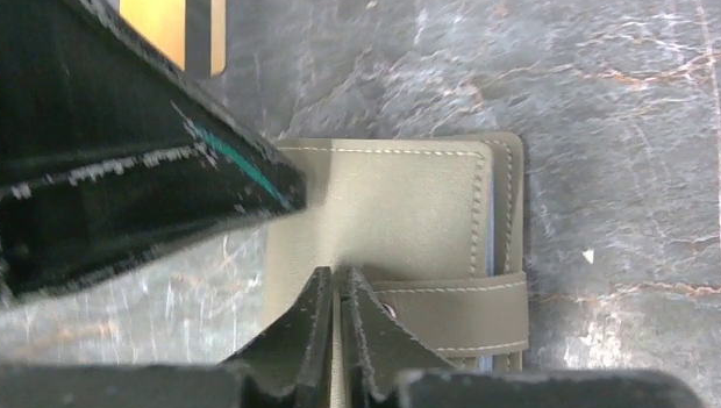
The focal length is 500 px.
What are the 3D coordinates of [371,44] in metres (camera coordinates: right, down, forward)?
(0.004, -0.055, 0.176)

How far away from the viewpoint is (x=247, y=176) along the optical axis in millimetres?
134

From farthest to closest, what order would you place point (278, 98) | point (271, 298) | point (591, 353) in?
1. point (278, 98)
2. point (271, 298)
3. point (591, 353)

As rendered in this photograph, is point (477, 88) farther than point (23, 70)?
Yes

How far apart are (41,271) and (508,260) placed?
117 millimetres

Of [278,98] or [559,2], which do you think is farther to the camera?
[278,98]

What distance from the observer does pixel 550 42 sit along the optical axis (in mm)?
157

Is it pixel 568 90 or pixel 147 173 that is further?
pixel 568 90

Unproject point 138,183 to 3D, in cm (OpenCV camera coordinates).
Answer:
(-5.2, -0.5, 11.6)

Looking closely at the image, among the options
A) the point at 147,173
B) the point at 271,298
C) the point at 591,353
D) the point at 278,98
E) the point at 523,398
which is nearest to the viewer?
the point at 523,398

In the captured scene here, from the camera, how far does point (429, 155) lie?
142 mm

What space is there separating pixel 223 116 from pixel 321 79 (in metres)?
0.064

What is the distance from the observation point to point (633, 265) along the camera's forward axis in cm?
14.2

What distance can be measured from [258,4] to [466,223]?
0.390ft

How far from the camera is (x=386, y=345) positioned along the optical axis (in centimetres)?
8.7

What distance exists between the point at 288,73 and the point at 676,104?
0.124 metres

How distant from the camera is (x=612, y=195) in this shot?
146 millimetres

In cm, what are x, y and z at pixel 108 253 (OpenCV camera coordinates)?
(-5.8, 1.2, 11.4)

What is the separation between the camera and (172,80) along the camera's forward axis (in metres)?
0.113

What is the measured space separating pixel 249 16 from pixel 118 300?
125mm

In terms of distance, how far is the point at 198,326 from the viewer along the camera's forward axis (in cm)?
18.6

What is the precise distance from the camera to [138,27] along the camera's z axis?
21.2cm

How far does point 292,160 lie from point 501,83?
0.229 ft
